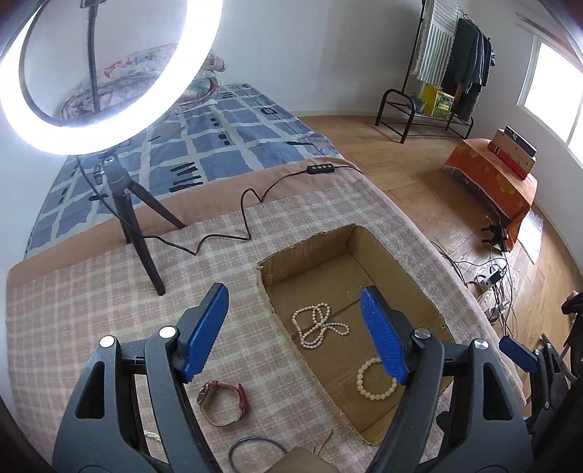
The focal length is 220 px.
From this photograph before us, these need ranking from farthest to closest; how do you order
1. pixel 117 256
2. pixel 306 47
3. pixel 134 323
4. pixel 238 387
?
pixel 306 47, pixel 117 256, pixel 134 323, pixel 238 387

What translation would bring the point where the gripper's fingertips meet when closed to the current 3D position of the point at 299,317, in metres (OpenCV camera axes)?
(0.010, 0.080, 0.148)

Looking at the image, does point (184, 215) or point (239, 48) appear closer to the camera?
point (184, 215)

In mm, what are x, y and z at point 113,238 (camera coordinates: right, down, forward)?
(-342, 17, 328)

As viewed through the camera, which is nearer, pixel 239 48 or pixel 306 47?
pixel 239 48

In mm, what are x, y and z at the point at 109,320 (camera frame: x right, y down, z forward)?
(-277, 137, 234)

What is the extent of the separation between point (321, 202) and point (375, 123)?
1.687 meters

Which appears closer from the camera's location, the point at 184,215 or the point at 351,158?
the point at 184,215

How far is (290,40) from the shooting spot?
1112 mm

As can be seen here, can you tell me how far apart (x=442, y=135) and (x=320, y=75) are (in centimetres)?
157.1

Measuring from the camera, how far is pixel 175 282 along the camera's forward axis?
0.980 ft

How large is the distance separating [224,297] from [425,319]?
0.902 feet

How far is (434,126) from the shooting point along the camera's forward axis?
2.133m

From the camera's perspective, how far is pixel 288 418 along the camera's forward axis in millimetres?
194

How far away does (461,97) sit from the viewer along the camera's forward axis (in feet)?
4.848

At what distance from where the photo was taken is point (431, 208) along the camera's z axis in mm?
1030

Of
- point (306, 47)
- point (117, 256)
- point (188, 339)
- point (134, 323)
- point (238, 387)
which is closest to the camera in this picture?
point (188, 339)

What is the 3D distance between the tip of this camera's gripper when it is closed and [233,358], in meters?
0.181

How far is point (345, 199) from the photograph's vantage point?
1.501 feet

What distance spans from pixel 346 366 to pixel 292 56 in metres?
1.681

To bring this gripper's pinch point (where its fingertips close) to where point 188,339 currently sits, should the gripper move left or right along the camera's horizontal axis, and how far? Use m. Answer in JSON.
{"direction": "left", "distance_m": 0.038}

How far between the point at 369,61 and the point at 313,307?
2.002 meters

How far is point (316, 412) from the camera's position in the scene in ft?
0.662

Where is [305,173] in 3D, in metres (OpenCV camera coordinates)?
(0.030, -0.130, 0.504)

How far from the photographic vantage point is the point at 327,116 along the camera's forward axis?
170.1cm

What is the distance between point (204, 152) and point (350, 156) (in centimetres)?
93.3

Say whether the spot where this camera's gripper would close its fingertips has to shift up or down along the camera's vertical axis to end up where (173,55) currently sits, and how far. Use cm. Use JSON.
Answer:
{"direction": "up", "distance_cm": 18.9}
